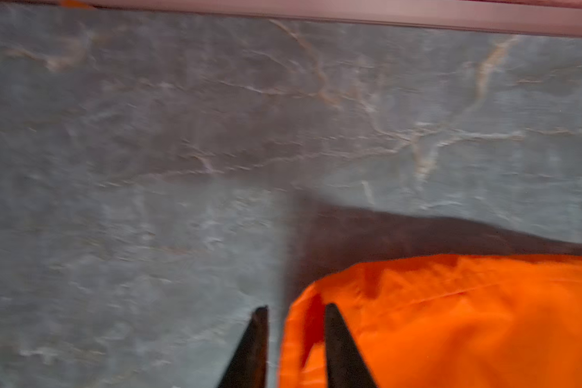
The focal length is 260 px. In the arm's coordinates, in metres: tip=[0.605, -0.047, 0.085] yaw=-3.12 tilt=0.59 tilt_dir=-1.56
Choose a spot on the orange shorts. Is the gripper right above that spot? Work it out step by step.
Orange shorts: at (537, 329)
Spot straight below the gripper: (293, 273)
Gap right in the picture ≈ 0.139 m
Gap up in the picture ≈ -0.029 m
Picture right, in the arm's axes = (cos(yaw), sin(yaw)) = (cos(-3.12), sin(-3.12)) = (-1.000, -0.022)
Picture up, in the arm's axes = (-sin(yaw), cos(yaw)) = (0.022, -1.000)
Move = gap right × picture right + gap up × picture up = 0.139 × (-1.000, -0.022) + (-0.029) × (0.022, -1.000) = (-0.140, 0.026) m
Goal = tip + move = (0.605, -0.047) + (-0.140, 0.026) = (0.465, -0.021) m
Length of the move = √((-0.140)² + 0.026²) = 0.142 m
Lined up (within 0.02 m)? 0.142 ≥ 0.02, so no
